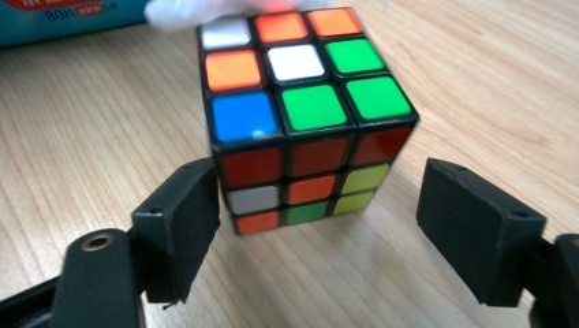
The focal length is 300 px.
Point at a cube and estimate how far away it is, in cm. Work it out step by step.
Position in the image: (301, 115)
Edges: (209, 131), (402, 91)
Apparent size = √((402 - 209)² + (131 - 91)²) = 197 px
True size ≈ 4.6 cm
Depth = focal length × true size / apparent size = 300 × 4.6 / 197 = 7.0 cm
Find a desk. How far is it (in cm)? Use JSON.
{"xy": [479, 75], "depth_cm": 17.7}
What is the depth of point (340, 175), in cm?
9.2
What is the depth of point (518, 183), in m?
0.14
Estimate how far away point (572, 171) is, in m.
0.14
